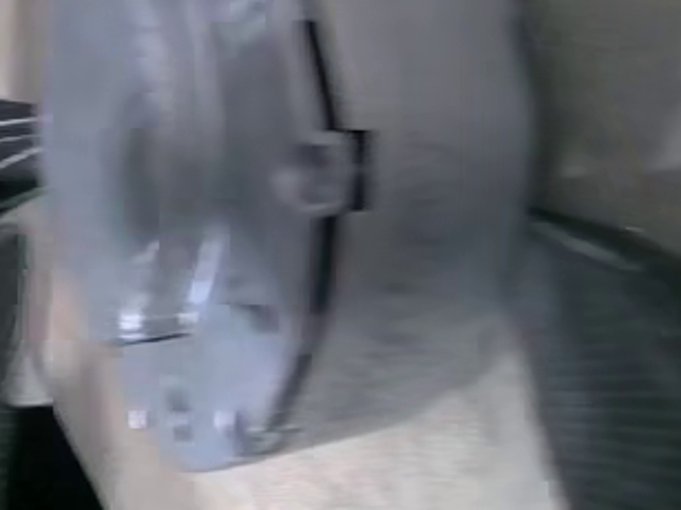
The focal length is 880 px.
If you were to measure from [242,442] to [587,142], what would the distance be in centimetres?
5.0

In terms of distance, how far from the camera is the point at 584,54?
0.096m

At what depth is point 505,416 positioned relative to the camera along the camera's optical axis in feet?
0.372

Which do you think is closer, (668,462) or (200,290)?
(668,462)

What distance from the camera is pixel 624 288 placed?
8.2cm

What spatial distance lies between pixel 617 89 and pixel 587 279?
2.2cm

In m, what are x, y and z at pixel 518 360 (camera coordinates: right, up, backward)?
(0.020, -0.012, -0.108)

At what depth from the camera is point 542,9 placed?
0.099 metres

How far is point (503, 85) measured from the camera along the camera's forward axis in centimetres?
9.3

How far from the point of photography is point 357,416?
4.14 inches

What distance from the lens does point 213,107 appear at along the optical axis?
9.6 centimetres

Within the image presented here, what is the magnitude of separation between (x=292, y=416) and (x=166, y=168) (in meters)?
0.031

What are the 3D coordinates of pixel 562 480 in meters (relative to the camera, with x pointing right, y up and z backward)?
(0.021, -0.021, -0.091)

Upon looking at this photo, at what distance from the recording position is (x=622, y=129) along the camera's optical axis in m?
0.095

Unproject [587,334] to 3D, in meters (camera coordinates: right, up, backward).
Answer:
(0.022, -0.007, -0.086)

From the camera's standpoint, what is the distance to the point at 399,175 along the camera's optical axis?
8.6 centimetres

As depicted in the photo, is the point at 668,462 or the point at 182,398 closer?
the point at 668,462

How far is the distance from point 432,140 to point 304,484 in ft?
0.283

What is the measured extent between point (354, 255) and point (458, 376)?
0.033 m
